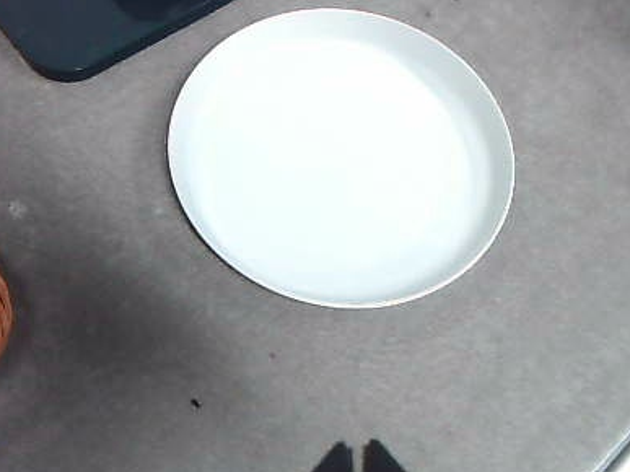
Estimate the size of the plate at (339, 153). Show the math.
Physical span ≈ 18.9 cm
Opposite edges: (168, 158), (513, 158)
Apparent span = 513 - 168 = 345 px
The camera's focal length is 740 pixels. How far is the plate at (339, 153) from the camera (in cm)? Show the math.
Distance from the camera = focal length · physical span / apparent span = 740 · 18.9 / 345 = 40.5 cm
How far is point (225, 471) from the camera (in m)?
0.346
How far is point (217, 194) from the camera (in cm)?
39.5
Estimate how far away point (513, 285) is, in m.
0.404
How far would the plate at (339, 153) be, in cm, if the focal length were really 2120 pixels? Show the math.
Distance from the camera = focal length · physical span / apparent span = 2120 · 18.9 / 345 = 116.1 cm
